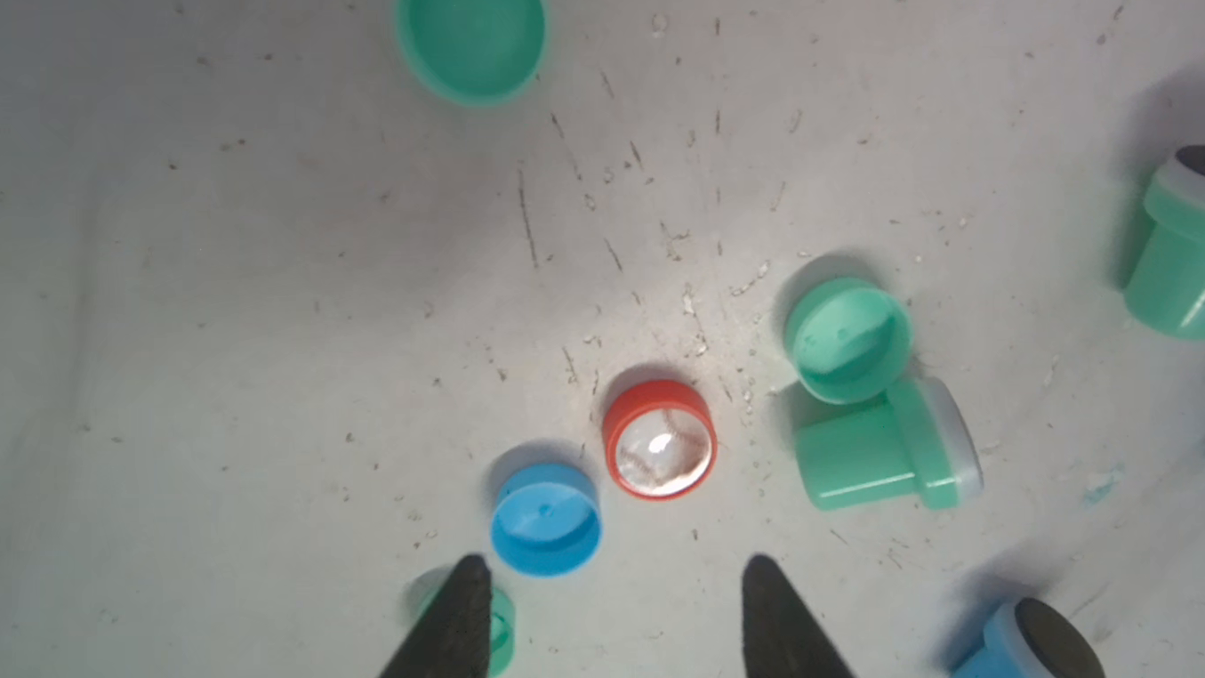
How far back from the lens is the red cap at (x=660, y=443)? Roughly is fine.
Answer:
14 cm
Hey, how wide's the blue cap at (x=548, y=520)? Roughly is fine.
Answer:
3 cm
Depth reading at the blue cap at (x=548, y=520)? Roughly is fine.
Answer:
15 cm
